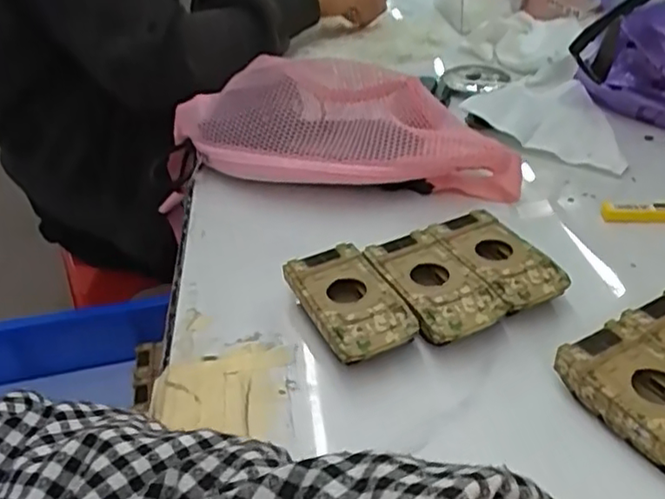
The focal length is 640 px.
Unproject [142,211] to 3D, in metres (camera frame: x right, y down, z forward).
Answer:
(-0.247, -0.049, 0.852)

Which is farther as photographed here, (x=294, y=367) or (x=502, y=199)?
(x=502, y=199)

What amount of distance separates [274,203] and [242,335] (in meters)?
0.143

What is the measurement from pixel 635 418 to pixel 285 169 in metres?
0.319

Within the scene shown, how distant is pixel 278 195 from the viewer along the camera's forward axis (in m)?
0.521

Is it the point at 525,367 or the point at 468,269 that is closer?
the point at 525,367

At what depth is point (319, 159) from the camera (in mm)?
507

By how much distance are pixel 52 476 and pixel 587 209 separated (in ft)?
1.344

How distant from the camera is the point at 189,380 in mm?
374

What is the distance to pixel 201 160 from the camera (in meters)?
0.559

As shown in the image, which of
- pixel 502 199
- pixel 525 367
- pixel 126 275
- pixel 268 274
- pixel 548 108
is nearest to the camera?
pixel 525 367

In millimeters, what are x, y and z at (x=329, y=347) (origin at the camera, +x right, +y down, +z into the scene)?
(-1, 55, 364)

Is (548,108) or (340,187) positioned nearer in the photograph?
(340,187)

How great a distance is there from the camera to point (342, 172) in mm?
510

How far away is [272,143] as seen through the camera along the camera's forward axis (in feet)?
1.763

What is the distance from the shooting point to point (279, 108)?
1.734ft

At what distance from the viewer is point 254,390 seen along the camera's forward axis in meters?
0.361

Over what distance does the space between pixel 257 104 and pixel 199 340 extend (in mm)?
225

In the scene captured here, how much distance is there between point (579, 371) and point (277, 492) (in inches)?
8.19

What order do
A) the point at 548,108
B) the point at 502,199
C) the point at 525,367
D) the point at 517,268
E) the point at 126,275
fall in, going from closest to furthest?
the point at 525,367 → the point at 517,268 → the point at 502,199 → the point at 548,108 → the point at 126,275

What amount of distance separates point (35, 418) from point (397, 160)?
316 mm

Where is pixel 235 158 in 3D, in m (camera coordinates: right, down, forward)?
(-0.080, -0.075, 0.534)

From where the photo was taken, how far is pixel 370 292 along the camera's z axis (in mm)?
388
